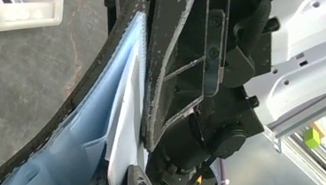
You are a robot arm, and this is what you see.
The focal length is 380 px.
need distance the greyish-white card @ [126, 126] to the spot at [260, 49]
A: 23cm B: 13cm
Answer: A
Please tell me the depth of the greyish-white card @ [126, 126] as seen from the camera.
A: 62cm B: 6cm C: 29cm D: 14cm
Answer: D
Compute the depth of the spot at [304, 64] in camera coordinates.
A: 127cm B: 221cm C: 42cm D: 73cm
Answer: C
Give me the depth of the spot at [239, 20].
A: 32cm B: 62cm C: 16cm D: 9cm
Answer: A
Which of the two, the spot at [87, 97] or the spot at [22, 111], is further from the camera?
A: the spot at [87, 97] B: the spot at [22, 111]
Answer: B
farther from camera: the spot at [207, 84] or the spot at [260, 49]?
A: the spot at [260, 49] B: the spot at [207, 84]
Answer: A
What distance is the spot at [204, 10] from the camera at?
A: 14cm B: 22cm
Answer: B
